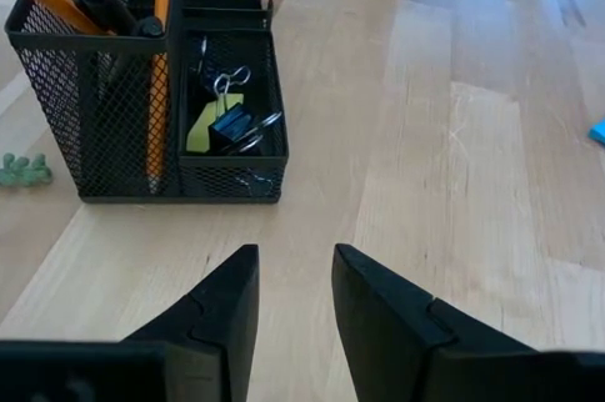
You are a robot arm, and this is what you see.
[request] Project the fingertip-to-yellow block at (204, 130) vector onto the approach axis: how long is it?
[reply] 11.9 centimeters.
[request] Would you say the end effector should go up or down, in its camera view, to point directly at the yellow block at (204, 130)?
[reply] Up.
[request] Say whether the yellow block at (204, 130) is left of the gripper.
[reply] Yes.
